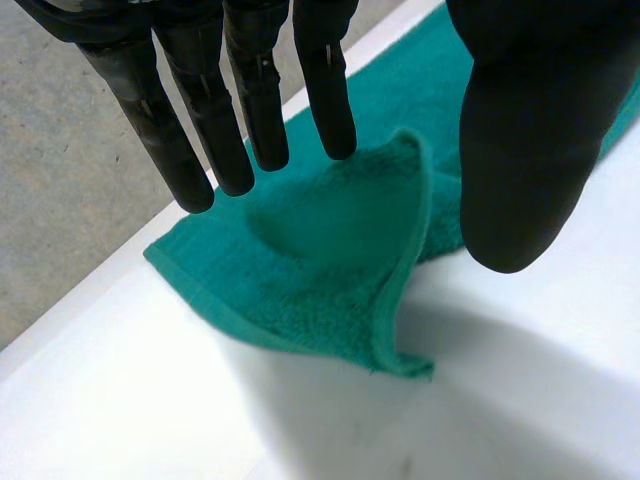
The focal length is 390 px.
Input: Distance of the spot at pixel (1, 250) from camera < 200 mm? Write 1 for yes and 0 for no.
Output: 0
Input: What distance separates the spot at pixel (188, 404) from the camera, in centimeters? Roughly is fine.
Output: 29 cm
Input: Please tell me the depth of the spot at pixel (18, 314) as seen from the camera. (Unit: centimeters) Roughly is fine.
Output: 56 cm
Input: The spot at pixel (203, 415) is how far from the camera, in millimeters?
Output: 278 mm
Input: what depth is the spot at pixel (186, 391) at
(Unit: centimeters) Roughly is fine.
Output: 30 cm
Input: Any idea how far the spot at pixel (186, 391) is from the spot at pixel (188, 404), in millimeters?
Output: 13 mm
